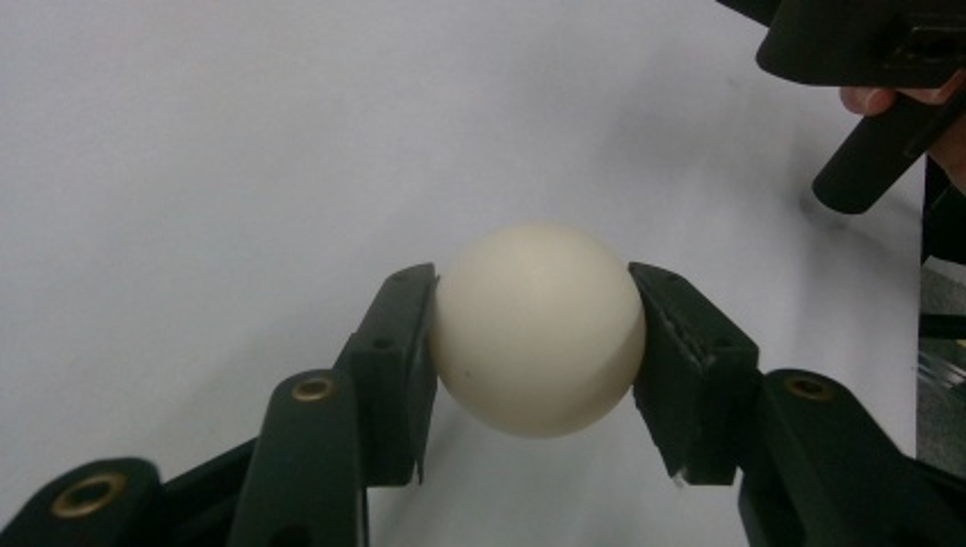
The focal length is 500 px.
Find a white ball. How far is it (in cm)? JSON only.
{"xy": [538, 313], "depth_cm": 7.0}
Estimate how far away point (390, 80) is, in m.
0.208
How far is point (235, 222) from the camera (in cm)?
15.6
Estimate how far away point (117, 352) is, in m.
0.128
